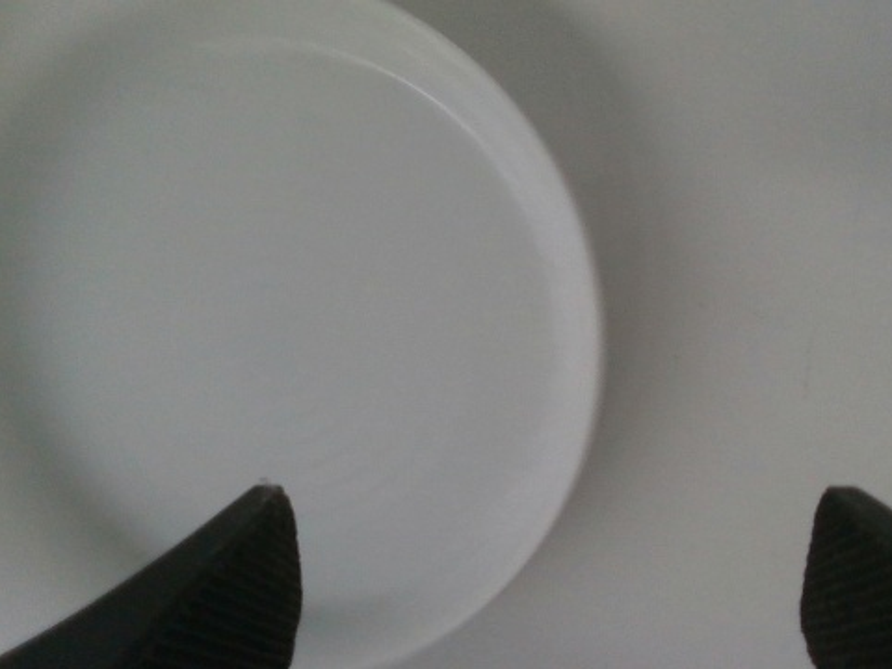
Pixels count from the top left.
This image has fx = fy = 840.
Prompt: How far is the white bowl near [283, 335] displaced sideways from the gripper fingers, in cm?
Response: left 6.9 cm

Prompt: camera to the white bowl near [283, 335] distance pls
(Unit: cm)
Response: 23.6 cm

